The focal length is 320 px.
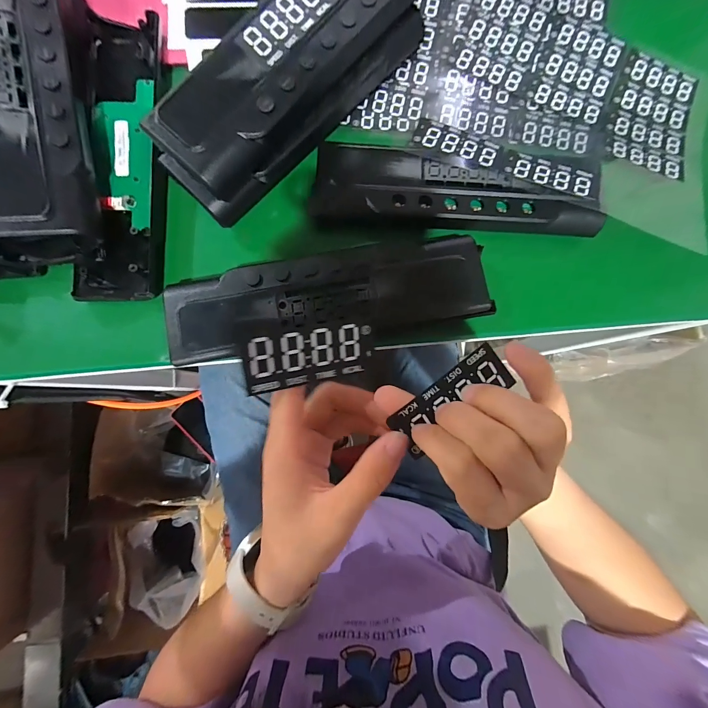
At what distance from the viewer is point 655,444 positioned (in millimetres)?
1116

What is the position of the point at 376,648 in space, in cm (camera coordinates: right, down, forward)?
(1.5, 20.3, 22.0)

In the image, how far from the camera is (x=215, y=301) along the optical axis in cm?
23.8

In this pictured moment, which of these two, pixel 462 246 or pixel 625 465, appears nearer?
pixel 462 246

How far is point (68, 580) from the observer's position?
2.625 ft

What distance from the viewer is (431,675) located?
19.8cm

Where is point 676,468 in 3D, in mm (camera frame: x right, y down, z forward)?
(1101, 391, 1089)

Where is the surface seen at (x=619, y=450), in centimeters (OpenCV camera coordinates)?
(97.1, 35.2, 116.8)

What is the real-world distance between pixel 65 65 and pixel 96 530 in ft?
3.413

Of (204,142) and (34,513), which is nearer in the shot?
(204,142)

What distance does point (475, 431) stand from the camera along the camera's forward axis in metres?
0.140

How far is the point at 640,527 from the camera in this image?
111.3 cm

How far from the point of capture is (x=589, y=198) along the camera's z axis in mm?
261

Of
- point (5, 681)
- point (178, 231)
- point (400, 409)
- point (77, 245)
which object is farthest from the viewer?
point (5, 681)

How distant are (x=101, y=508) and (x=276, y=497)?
1.007 metres

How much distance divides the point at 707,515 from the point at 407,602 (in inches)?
56.98

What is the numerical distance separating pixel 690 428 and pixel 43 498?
6.431ft

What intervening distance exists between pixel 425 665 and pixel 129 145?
0.452 meters

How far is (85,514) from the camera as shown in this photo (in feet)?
2.781

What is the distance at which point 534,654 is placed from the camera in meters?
0.216

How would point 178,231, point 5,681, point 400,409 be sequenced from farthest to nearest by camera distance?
point 5,681 → point 178,231 → point 400,409

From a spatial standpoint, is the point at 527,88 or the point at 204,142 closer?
the point at 204,142

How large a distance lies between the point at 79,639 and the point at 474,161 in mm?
1283
